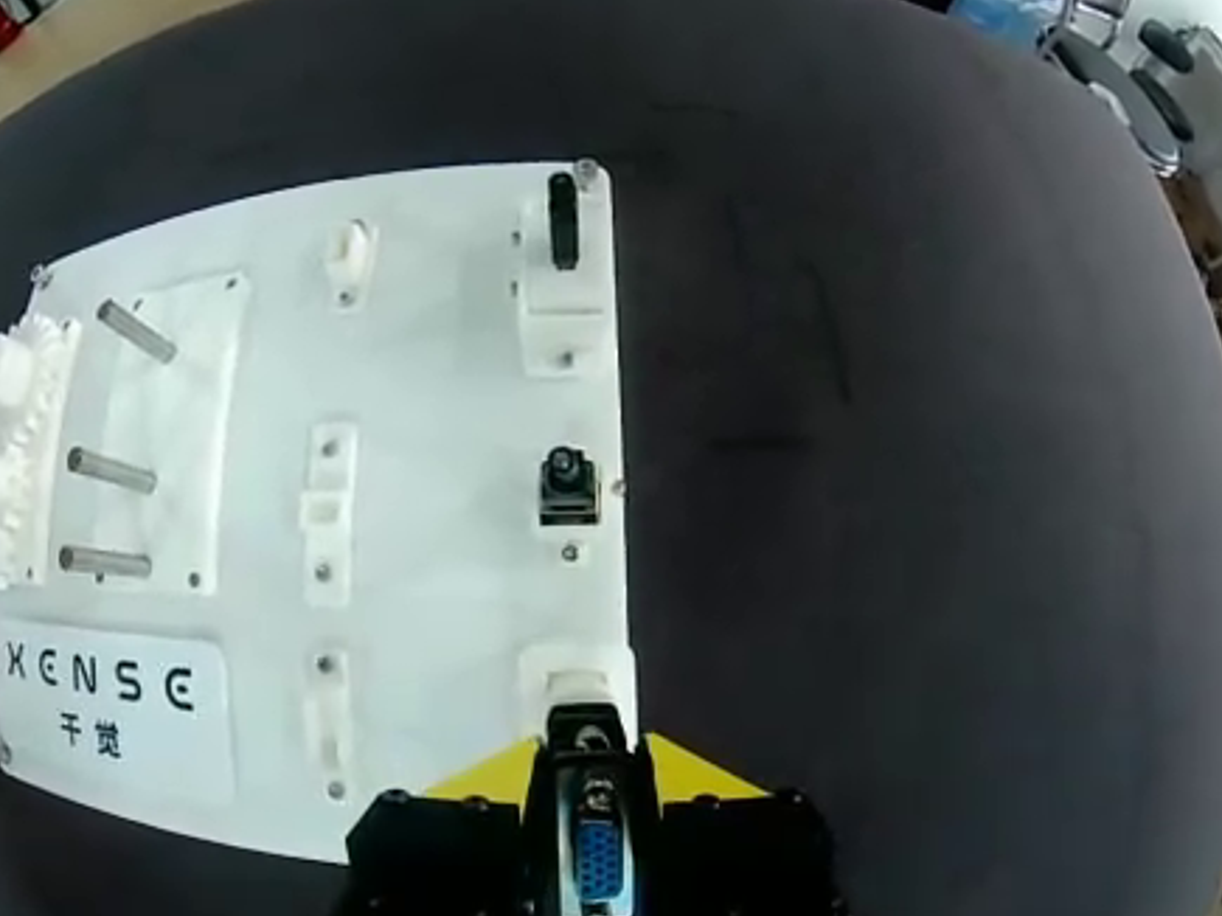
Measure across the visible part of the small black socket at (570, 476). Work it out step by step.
True span: about 2.1 cm
Opposite edges: (570, 448), (570, 524)
Span in pixels = 524 - 448 = 76 px
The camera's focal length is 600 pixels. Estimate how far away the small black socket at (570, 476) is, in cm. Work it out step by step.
Depth = focal length * true span / span in pixels = 600 * 2.1 / 76 = 16.6 cm
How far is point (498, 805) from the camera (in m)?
0.080
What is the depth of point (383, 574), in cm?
17.5
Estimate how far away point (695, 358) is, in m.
0.200
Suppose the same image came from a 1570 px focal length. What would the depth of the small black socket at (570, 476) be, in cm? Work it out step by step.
Depth = focal length * true span / span in pixels = 1570 * 2.1 / 76 = 43.4 cm
